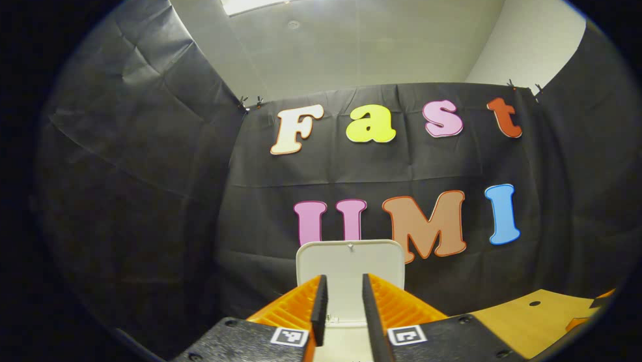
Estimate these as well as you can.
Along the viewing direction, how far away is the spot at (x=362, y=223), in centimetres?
75.2 cm.

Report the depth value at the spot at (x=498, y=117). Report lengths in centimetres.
65.6 cm.

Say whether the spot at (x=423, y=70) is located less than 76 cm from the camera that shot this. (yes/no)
No.

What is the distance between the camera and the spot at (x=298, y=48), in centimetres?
159.8 cm.

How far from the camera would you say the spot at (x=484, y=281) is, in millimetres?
531 mm.

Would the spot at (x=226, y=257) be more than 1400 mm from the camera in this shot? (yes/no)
No.

